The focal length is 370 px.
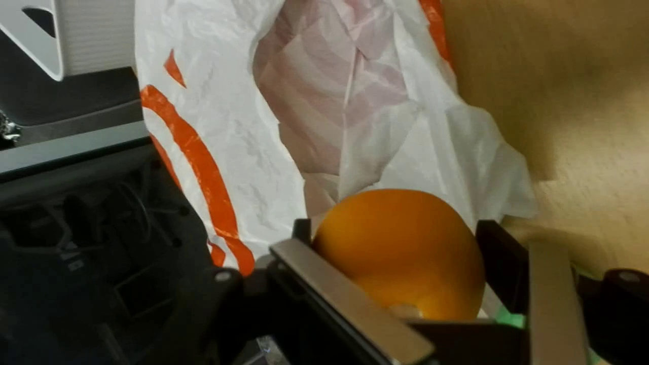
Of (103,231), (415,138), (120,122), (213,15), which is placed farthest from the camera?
(103,231)

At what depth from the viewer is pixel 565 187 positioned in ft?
0.891

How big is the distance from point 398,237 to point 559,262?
5.4 centimetres

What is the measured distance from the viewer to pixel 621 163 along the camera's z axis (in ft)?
0.808

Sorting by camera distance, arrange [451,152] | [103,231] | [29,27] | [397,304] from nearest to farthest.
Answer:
1. [397,304]
2. [451,152]
3. [29,27]
4. [103,231]

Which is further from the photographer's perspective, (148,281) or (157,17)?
(148,281)

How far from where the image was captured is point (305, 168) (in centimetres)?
40.2

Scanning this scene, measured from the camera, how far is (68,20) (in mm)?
343

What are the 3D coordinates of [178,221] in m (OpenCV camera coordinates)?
(-1.057, 0.267, 2.661)

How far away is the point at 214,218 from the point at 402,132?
0.178m

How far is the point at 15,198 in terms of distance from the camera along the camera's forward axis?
2.141m

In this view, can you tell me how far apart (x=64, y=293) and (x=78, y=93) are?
2.566 m

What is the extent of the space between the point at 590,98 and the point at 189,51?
287 millimetres

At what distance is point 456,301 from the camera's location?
0.411ft

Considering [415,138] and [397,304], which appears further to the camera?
[415,138]

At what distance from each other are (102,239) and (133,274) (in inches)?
15.19

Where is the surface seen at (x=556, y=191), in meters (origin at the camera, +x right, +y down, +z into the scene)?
(0.171, 0.005, 0.276)

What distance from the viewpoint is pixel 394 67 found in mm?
312

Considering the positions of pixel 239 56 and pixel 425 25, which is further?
pixel 239 56

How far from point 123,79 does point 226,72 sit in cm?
40.6

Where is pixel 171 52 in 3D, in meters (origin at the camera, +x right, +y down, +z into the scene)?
(-0.124, -0.105, 0.297)

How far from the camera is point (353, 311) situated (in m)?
0.085

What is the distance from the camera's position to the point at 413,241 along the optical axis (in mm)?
128
